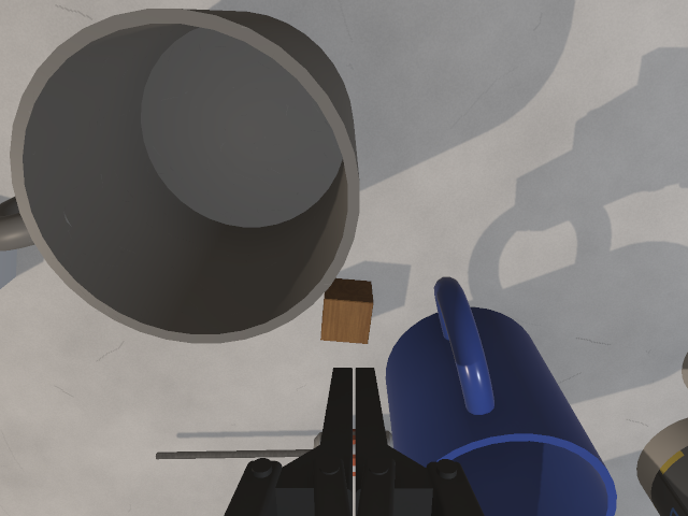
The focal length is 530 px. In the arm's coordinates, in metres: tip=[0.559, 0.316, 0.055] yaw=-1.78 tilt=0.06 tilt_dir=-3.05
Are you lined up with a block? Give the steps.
Block: pixel (347, 311)
Going straight down, the gripper lands at: (350, 278)
Offset right in the picture ≈ -0.002 m
Offset up in the picture ≈ -0.006 m
Picture right, in the arm's axes = (cos(yaw), sin(yaw)) = (cos(-1.78), sin(-1.78)) = (-0.208, -0.978)
Picture up, in the arm's axes = (-sin(yaw), cos(yaw)) = (0.978, -0.208)
Move = offset right × picture right + offset up × picture up = -0.002 × (-0.208, -0.978) + (-0.006) × (0.978, -0.208) = (-0.005, 0.003) m
New position = tip + move = (0.559, 0.316) + (-0.005, 0.003) = (0.554, 0.319) m
Length of the move = √((-0.005)² + 0.003²) = 0.006 m
Lined up (within 0.02 m)? 0.006 < 0.02, so yes
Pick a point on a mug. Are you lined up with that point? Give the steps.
Mug: pixel (487, 419)
Going straight down, the gripper lands at: (350, 278)
Offset right in the picture ≈ 0.045 m
Offset up in the picture ≈ -0.017 m
Picture right, in the arm's axes = (cos(yaw), sin(yaw)) = (cos(-1.78), sin(-1.78)) = (-0.208, -0.978)
Picture up, in the arm's axes = (-sin(yaw), cos(yaw)) = (0.978, -0.208)
Move = offset right × picture right + offset up × picture up = 0.045 × (-0.208, -0.978) + (-0.017) × (0.978, -0.208) = (-0.026, -0.040) m
New position = tip + move = (0.559, 0.316) + (-0.026, -0.040) = (0.533, 0.276) m
Length of the move = √((-0.026)² + (-0.040)²) = 0.048 m
Lined up (within 0.02 m)? 0.048 ≥ 0.02, so no
